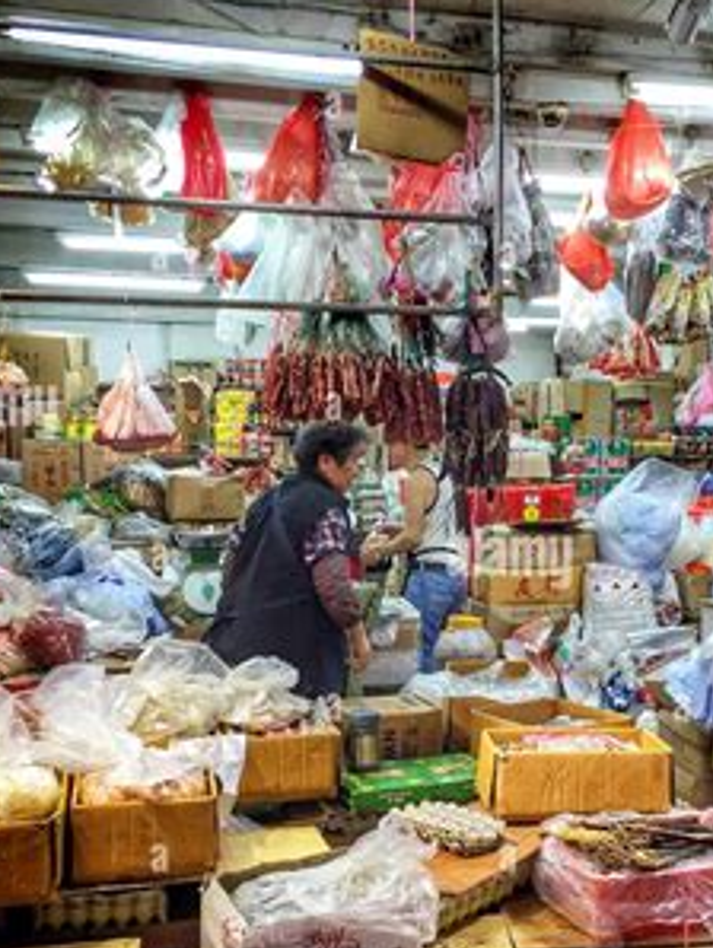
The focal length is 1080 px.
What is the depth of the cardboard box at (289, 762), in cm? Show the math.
Opposite edges: (242, 768), (341, 768)
Real span ≈ 29.8 cm
Apparent span = 341 − 242 = 99 px
Distance from the camera = focal length × real span / apparent span = 1080 × 29.8 / 99 = 325.1 cm
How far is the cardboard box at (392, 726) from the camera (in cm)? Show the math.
Opposite edges: (343, 731), (446, 722)
Real span ≈ 36.6 cm
Apparent span = √((446 − 343)² + (731 − 722)²) = 103 px
Distance from the camera = focal length × real span / apparent span = 1080 × 36.6 / 103 = 383.8 cm
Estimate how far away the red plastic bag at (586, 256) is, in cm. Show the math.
Opposite edges: (562, 237), (611, 281)
Real span ≈ 34.6 cm
Apparent span = √((611 − 562)² + (281 − 237)²) = 66 px
Distance from the camera = focal length × real span / apparent span = 1080 × 34.6 / 66 = 566.2 cm
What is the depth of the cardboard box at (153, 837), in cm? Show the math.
Opposite edges: (66, 830), (222, 830)
Real span ≈ 36.7 cm
Apparent span = 222 − 66 = 156 px
Distance from the camera = focal length × real span / apparent span = 1080 × 36.7 / 156 = 254.1 cm
